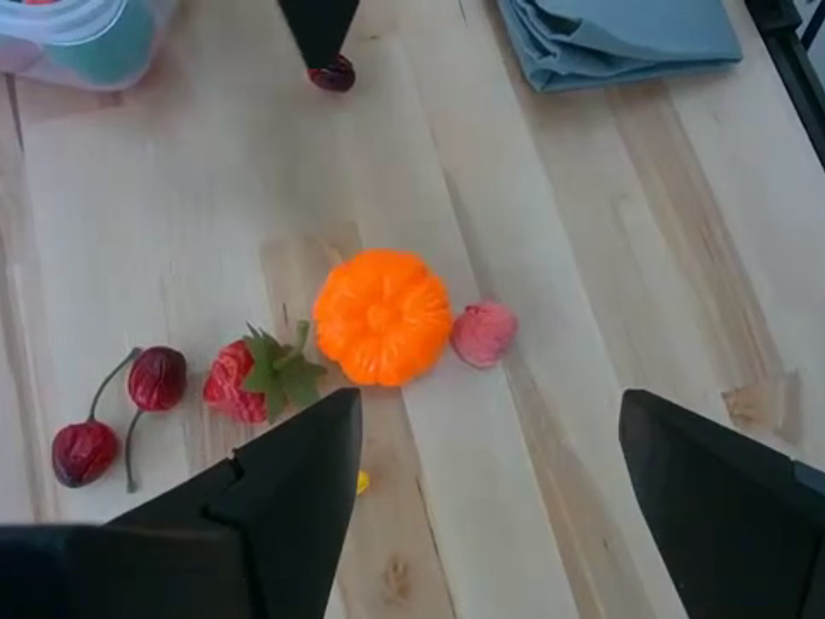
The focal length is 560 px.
Does the orange pumpkin located at (384, 317) appear on the right-hand side relative to the gripper?
Answer: no
